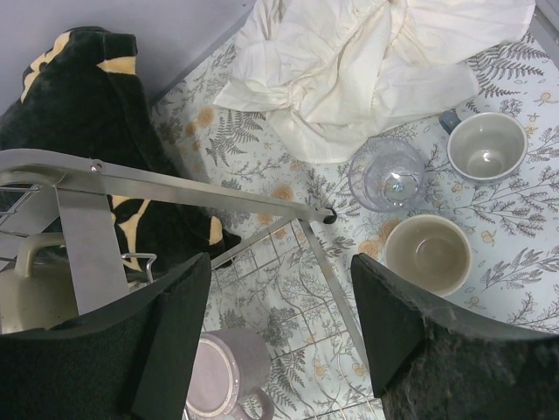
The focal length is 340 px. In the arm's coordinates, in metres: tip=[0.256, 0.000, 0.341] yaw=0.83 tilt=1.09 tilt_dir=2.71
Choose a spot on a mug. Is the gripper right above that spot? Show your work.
Mug: pixel (487, 143)
Spot straight below the gripper: (411, 259)
Offset right in the image: about 0.089 m
Offset up in the image: about 0.131 m
Image right, in the arm's axes = (cos(yaw), sin(yaw)) = (cos(0.83), sin(0.83)) = (0.675, 0.738)
Image up, in the arm's axes = (-sin(yaw), cos(yaw)) = (-0.738, 0.675)
Move = offset right * image right + offset up * image up = 0.089 * (0.675, 0.738) + 0.131 * (-0.738, 0.675) = (-0.037, 0.154) m
Goal = tip + move = (0.256, 0.000) + (-0.037, 0.154) = (0.219, 0.154) m
Length of the move = sqrt((-0.037)^2 + 0.154^2) = 0.158 m
Lined up (within 0.02 m)? 0.158 >= 0.02, so no
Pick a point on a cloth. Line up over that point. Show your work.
Cloth: pixel (338, 72)
Spot straight below the gripper: (411, 259)
Offset right in the image: about -0.075 m
Offset up in the image: about 0.248 m
Image right, in the arm's axes = (cos(yaw), sin(yaw)) = (cos(0.83), sin(0.83)) = (0.675, 0.738)
Image up, in the arm's axes = (-sin(yaw), cos(yaw)) = (-0.738, 0.675)
Move = offset right * image right + offset up * image up = -0.075 * (0.675, 0.738) + 0.248 * (-0.738, 0.675) = (-0.234, 0.112) m
Goal = tip + move = (0.256, 0.000) + (-0.234, 0.112) = (0.022, 0.112) m
Length of the move = sqrt((-0.234)^2 + 0.112^2) = 0.259 m
Lined up already (within 0.02 m)? 0.259 >= 0.02, so no
